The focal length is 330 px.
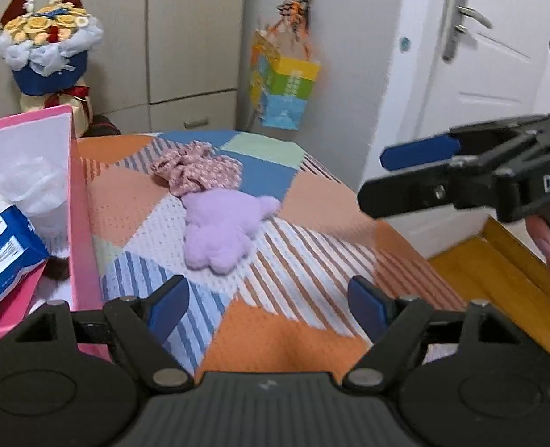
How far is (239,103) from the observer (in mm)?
1227

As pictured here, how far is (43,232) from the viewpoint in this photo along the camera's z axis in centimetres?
23.1

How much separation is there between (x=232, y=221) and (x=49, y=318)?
0.776ft

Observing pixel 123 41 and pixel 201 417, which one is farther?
pixel 123 41

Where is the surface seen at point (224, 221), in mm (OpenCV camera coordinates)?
(-47, -2, 310)

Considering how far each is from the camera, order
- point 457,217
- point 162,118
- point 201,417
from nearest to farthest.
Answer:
1. point 201,417
2. point 162,118
3. point 457,217

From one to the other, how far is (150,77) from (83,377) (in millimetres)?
1087

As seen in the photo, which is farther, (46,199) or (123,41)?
(123,41)

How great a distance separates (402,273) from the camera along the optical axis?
0.331 meters

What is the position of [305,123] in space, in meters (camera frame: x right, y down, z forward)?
(0.088, -0.285, 0.918)

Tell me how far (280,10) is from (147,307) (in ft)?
2.864

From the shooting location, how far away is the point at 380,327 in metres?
0.109

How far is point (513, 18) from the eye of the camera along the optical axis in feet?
2.244

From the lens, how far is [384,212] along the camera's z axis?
0.146 metres

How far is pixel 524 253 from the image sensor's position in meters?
1.281

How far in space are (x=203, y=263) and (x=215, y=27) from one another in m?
0.979

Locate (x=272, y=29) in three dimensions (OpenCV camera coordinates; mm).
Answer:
(-4, -537, 817)

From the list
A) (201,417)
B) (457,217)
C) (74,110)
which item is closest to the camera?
(201,417)

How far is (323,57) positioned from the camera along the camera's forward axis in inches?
30.51

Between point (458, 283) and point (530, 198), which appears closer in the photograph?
point (530, 198)

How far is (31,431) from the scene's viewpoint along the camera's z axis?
0.117ft

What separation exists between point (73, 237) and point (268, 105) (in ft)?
2.336

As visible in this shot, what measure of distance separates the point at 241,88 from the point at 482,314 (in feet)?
4.039
